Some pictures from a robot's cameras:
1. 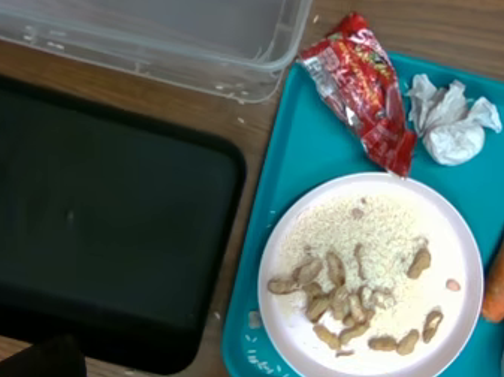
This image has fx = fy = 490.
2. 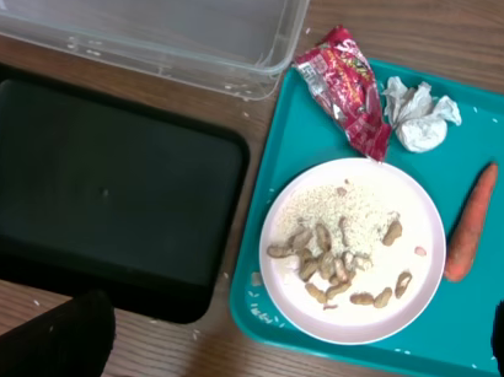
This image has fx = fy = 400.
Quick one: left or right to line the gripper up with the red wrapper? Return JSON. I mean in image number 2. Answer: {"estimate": "right"}
